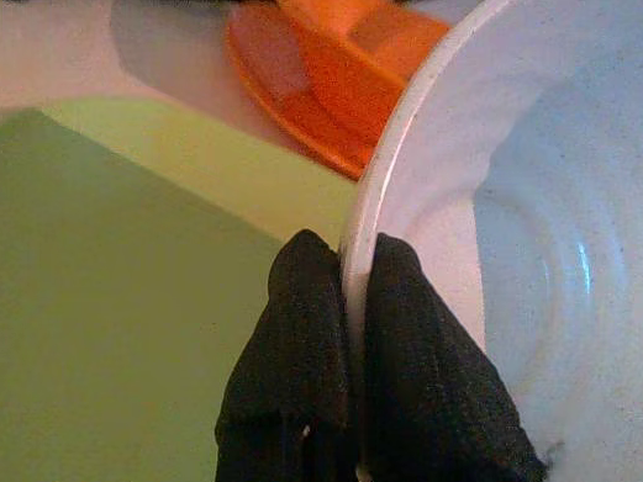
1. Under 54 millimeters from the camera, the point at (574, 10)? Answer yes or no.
no
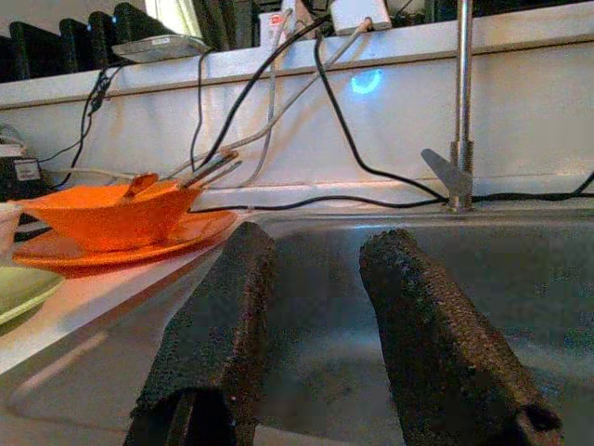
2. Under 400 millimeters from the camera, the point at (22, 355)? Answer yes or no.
yes
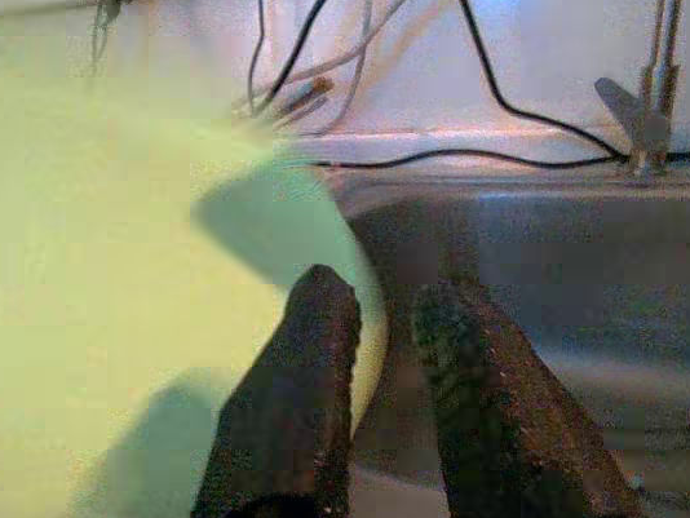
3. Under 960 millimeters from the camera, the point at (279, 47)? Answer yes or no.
yes
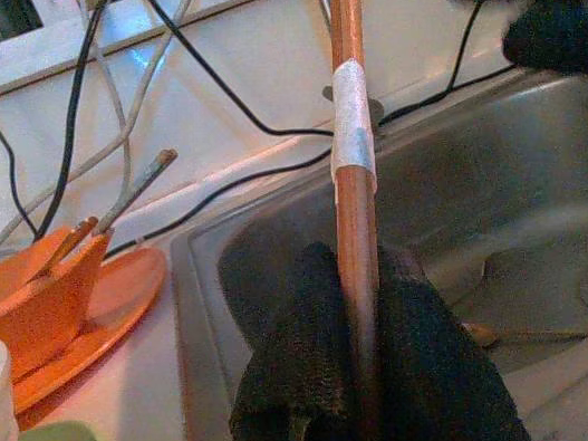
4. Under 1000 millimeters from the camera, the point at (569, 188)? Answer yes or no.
yes
